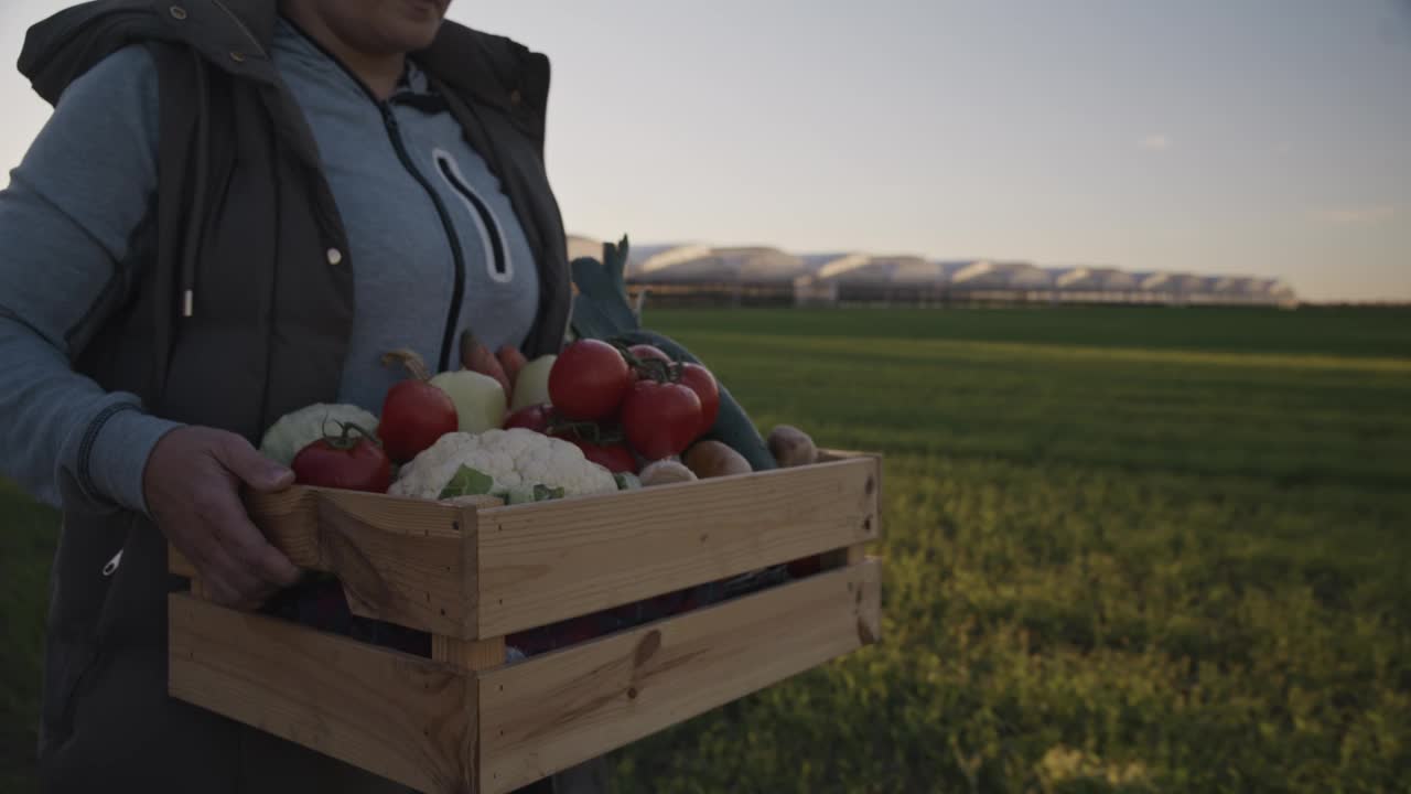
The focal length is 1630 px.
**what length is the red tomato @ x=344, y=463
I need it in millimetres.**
70 millimetres

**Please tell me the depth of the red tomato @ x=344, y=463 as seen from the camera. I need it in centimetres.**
117.3 centimetres

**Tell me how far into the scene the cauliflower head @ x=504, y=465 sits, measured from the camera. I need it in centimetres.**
118.0 centimetres

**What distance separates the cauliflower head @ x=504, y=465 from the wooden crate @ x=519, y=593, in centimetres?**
14.7 centimetres

